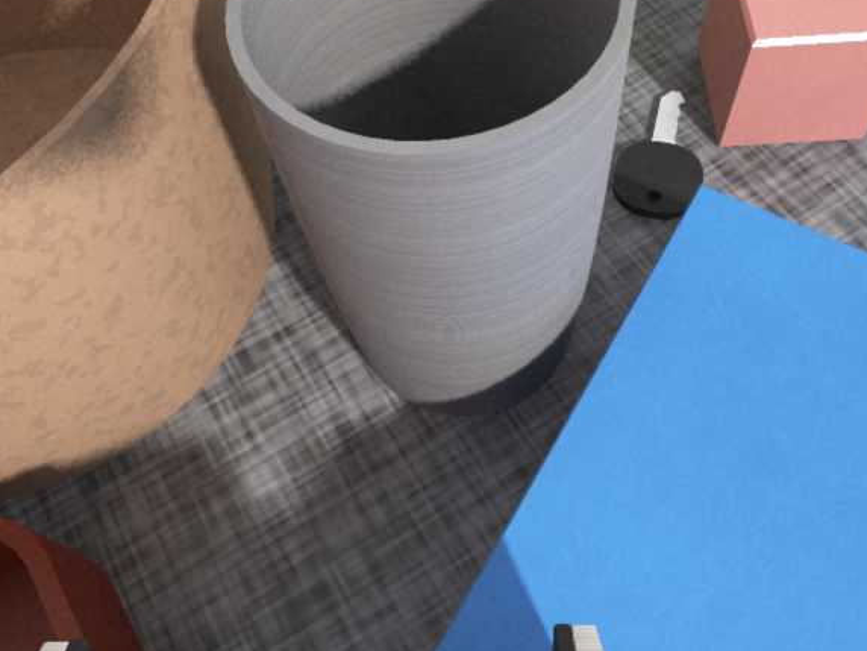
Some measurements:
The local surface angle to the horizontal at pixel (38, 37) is 78 degrees.
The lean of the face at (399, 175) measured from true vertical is 0 degrees.
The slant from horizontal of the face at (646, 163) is 0 degrees.
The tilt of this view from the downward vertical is 28 degrees.
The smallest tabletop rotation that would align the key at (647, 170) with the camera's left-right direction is 74 degrees.
